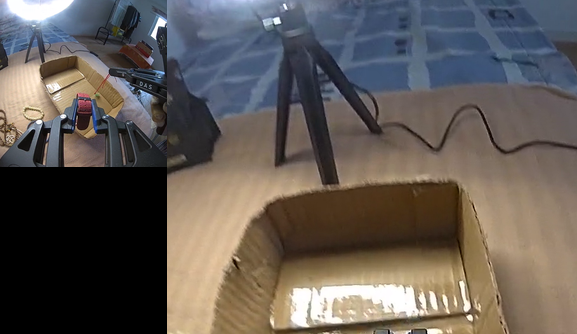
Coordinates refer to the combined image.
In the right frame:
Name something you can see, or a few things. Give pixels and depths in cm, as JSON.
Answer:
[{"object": "black tripod", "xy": [313, 120], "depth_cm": 37.5}, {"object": "box", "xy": [485, 275], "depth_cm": 23.0}]

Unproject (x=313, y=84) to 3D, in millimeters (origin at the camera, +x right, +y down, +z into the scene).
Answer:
(-56, -80, 369)

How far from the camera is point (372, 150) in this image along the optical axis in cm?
45.7

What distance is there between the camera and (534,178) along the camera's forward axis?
376 mm

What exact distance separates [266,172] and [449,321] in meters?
0.293

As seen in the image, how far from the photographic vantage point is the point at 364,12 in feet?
3.285

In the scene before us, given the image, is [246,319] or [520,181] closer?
[246,319]

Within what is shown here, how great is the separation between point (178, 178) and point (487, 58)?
1.729 ft

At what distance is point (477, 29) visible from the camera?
0.787 metres

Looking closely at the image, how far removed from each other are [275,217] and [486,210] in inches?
7.43

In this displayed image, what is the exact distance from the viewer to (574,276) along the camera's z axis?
0.276 m

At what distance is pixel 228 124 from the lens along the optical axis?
578mm

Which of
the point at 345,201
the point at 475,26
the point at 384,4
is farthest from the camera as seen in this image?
the point at 384,4

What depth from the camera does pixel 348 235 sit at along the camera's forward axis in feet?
1.070

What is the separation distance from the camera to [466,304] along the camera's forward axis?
0.265m

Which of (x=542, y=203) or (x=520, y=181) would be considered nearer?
(x=542, y=203)

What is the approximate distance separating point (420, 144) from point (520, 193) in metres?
0.135

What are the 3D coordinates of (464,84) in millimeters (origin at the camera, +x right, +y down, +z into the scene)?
(137, -128, 572)
